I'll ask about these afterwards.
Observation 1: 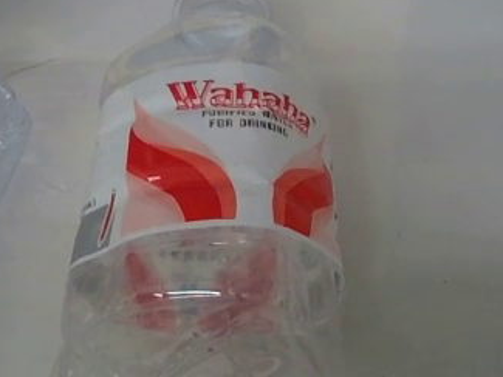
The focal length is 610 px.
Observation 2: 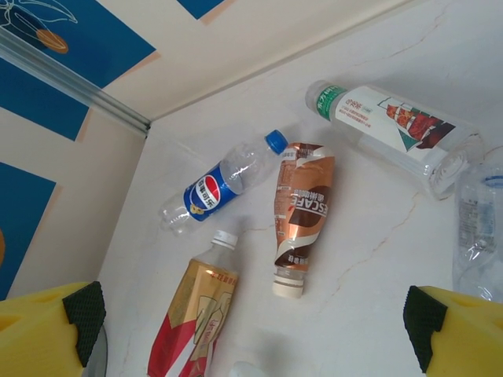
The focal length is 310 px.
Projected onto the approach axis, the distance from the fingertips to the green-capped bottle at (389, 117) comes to 204 millimeters.
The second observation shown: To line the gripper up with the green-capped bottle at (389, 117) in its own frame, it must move 6 millimeters up.
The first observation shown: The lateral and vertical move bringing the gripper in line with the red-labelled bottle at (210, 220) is 6 millimeters to the left and 4 millimeters up.
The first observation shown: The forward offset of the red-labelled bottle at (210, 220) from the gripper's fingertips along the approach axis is 32 millimeters.
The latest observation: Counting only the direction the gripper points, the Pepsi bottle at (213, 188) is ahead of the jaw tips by 312 millimeters.
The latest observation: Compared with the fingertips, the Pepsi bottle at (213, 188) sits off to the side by 56 millimeters to the left.
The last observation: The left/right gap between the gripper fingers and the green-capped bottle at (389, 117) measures 120 millimeters to the right.
